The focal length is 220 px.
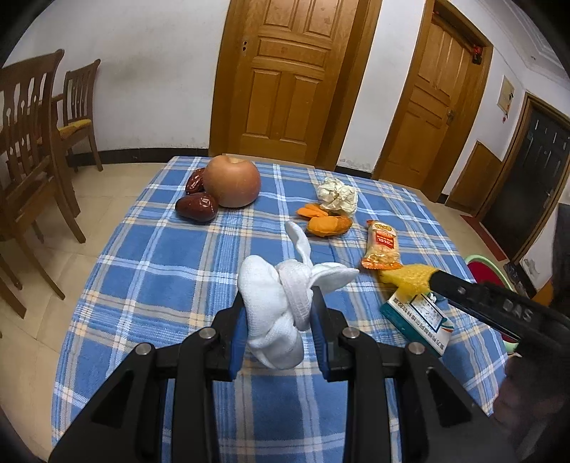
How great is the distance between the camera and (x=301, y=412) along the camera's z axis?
120 mm

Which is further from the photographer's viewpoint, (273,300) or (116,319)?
(116,319)

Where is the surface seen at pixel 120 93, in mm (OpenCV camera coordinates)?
(-1164, -1024, 987)

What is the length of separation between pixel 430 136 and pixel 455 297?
90.76 inches

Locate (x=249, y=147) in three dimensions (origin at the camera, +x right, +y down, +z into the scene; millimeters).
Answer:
(-274, -725, 1696)

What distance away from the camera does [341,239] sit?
0.275m

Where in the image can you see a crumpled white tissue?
[281,306]

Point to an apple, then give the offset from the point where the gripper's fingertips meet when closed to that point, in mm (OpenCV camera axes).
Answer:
[232, 182], offset (-59, -98, 118)

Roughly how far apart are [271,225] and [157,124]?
60.39 inches

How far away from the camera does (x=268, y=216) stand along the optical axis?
0.281 m

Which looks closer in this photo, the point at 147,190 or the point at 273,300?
the point at 273,300

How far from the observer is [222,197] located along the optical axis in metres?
0.257

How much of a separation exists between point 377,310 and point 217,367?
7.35 inches

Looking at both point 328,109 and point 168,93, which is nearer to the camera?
point 168,93

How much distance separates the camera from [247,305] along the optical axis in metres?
0.099

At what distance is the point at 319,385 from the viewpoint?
0.139 metres

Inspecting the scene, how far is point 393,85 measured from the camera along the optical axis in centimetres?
117.7

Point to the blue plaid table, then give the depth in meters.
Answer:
(171, 285), 0.180 meters

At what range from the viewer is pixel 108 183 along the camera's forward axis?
3.856 ft

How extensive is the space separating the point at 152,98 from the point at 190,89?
291mm
